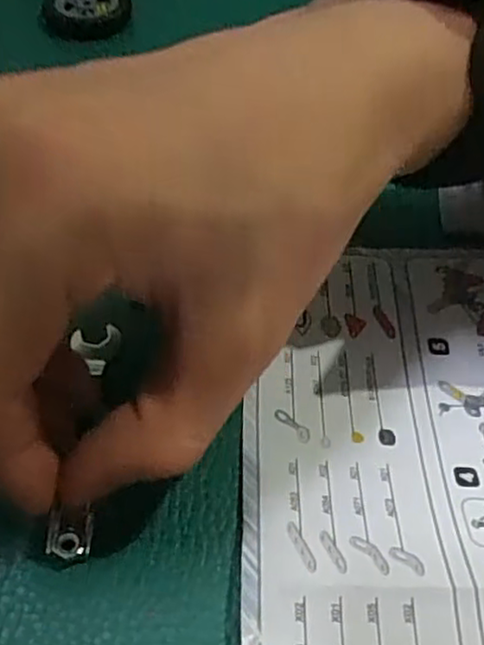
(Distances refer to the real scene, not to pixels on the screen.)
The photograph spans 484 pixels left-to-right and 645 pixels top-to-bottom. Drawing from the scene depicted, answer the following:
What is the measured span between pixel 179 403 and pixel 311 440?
5.1cm

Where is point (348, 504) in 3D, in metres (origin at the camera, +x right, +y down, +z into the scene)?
(0.026, 0.044, 0.162)

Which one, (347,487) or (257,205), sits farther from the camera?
(347,487)

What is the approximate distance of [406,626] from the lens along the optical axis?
141 millimetres

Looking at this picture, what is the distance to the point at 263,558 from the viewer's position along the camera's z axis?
150 mm

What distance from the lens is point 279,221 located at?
132mm

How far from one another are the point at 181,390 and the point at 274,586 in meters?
0.048

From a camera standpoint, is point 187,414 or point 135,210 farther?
point 187,414

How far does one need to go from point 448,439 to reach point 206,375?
7.8cm

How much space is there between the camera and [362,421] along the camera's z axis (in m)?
0.181

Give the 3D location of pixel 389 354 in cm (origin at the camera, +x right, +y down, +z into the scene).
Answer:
(4.2, 0.9, 19.8)

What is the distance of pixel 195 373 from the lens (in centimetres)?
13.7

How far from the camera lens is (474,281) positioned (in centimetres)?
21.7

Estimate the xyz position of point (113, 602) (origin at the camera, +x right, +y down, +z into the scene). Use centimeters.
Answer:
(-2.9, 6.3, 15.0)

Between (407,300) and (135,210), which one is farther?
(407,300)

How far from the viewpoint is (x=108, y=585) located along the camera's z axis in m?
0.152

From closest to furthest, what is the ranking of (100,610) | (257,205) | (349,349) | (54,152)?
1. (54,152)
2. (257,205)
3. (100,610)
4. (349,349)

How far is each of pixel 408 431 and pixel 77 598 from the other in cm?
9.3

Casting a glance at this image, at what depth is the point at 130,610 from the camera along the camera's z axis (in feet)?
0.488

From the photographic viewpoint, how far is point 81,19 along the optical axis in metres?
0.301

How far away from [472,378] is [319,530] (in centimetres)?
6.8

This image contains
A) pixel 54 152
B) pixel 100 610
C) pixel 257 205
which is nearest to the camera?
pixel 54 152

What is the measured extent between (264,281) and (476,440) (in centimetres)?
8.4
